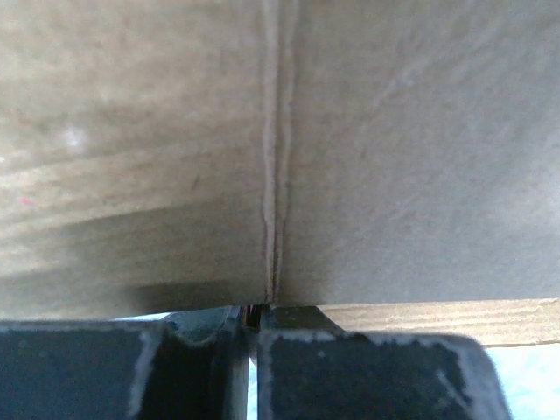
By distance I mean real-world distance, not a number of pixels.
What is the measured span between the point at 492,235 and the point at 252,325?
0.05 meters

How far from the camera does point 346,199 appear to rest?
5.8 cm

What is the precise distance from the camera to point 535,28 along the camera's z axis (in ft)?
0.13

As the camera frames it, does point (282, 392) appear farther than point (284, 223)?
No

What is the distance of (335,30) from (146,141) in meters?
0.03

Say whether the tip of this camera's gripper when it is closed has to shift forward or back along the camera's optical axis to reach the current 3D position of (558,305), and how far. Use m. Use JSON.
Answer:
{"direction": "forward", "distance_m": 0.029}

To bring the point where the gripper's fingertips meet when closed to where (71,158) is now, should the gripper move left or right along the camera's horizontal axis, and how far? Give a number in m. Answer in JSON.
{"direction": "left", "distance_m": 0.018}

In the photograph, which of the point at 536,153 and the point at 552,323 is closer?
the point at 536,153

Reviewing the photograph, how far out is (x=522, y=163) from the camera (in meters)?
0.06

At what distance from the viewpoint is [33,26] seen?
3.5cm

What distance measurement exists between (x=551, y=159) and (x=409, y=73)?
30 mm

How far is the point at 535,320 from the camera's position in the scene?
180mm

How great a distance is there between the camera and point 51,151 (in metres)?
0.04

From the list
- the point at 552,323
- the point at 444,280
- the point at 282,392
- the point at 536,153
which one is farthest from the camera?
the point at 552,323

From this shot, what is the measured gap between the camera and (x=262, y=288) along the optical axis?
7.9 cm

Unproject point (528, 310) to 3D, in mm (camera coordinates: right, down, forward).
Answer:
(118, 48, 179)

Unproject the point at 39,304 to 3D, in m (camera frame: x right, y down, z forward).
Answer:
(-0.048, 0.019, 0.075)

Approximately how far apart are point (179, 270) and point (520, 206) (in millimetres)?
61

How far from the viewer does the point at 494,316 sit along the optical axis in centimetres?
17.9

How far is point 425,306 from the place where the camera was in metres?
0.17

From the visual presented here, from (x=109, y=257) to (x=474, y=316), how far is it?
0.17m

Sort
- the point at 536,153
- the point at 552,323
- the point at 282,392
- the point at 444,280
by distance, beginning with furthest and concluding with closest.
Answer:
the point at 552,323 > the point at 444,280 > the point at 536,153 > the point at 282,392

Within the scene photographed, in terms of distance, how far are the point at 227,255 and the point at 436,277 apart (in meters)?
0.05

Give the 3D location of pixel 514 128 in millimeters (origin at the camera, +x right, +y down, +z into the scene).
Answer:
(31, -11, 49)

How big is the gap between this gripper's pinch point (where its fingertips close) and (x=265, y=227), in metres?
0.09

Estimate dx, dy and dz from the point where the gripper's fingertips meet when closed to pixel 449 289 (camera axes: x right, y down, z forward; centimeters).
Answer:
(4.7, 0.0, -6.2)

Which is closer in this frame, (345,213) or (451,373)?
(451,373)
